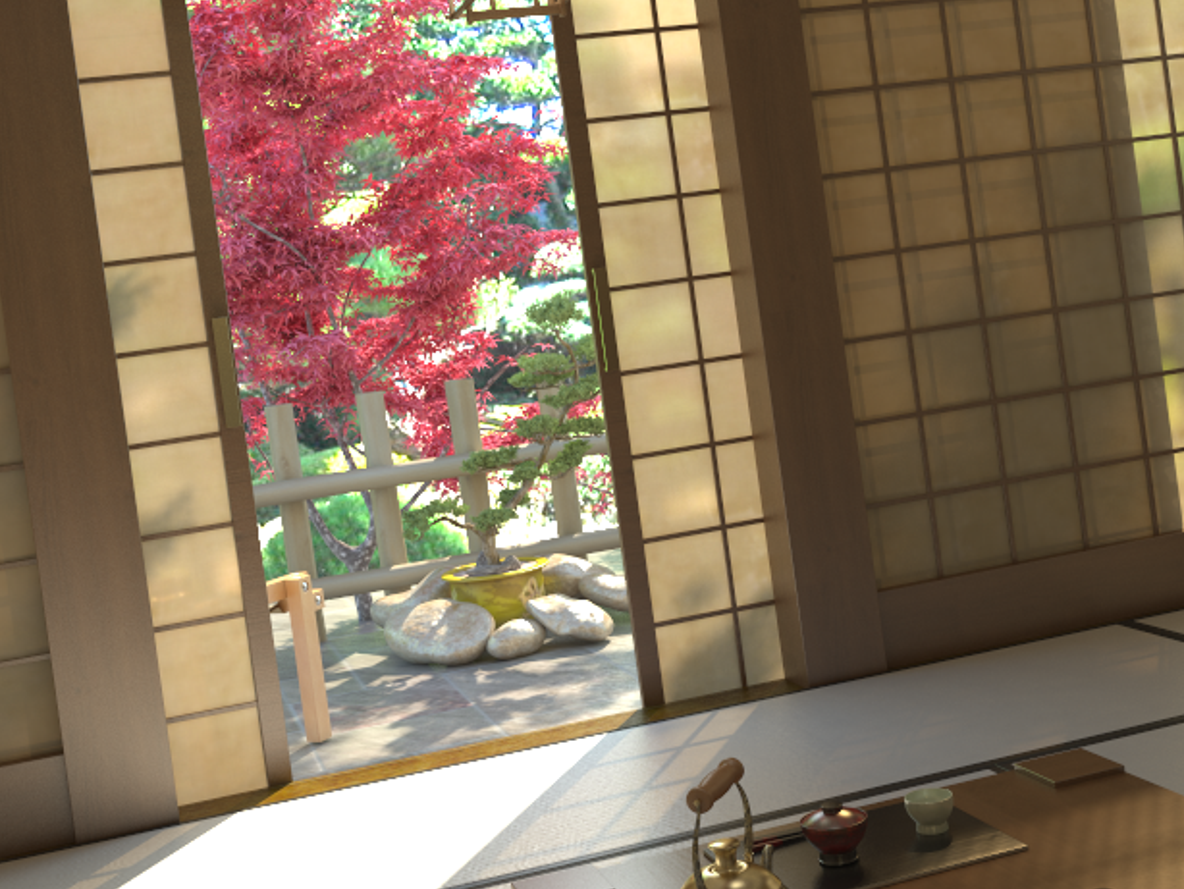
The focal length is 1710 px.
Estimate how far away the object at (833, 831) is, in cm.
252.4
